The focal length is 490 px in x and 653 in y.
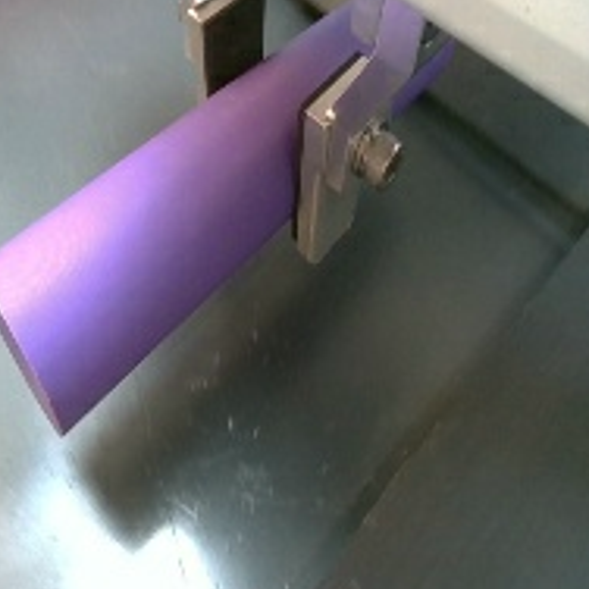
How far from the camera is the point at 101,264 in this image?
0.326 ft

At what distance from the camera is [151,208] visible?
10.6 cm

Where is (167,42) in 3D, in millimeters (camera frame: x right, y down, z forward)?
(-60, -89, 222)

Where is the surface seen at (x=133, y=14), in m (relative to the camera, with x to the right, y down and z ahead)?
(-0.079, -0.103, 0.230)

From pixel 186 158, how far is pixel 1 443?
8.3 centimetres

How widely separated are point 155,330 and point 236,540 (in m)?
0.049

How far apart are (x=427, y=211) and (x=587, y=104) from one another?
0.124 m

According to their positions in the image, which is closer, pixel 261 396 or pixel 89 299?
pixel 89 299

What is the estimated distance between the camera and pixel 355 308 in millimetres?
165

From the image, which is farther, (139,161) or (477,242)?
(477,242)

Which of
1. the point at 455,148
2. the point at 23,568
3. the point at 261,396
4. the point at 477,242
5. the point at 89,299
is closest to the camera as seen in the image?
the point at 89,299

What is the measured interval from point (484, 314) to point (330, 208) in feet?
0.221

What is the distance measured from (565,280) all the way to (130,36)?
0.640 ft

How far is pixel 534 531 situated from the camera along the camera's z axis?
10.2 cm

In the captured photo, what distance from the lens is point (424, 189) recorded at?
192mm

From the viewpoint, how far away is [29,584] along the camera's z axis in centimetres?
11.8

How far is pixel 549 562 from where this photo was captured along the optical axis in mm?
96

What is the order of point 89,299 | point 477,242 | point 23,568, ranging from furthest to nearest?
point 477,242 → point 23,568 → point 89,299

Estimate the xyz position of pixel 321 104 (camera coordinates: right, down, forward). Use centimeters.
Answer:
(0.6, -3.3, 11.3)

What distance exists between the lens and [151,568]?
123 millimetres

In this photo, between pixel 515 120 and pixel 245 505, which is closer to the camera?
pixel 245 505

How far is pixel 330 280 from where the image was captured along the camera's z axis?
0.555 feet

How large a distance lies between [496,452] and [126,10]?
0.711ft
